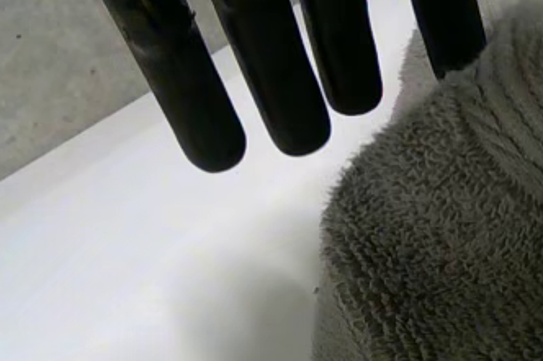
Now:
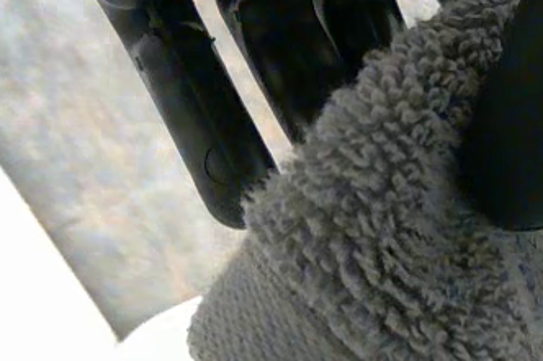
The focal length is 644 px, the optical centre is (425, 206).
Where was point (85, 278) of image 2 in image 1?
out of view
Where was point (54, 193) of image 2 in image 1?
out of view
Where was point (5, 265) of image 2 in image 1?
out of view
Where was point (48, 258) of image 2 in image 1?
out of view
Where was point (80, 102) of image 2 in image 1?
out of view
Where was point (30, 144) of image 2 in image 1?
out of view
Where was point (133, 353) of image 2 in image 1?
out of view
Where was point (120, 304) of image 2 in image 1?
out of view
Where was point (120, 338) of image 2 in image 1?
out of view
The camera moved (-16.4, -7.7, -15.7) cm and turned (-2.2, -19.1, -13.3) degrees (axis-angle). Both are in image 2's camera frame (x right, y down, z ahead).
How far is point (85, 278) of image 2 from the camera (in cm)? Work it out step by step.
Same point in image 1: out of view, so can't triangulate
Estimated depth ≈ 70.1 cm
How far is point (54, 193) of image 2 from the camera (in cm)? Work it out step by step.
Same point in image 1: out of view, so can't triangulate
Estimated depth ≈ 66.8 cm
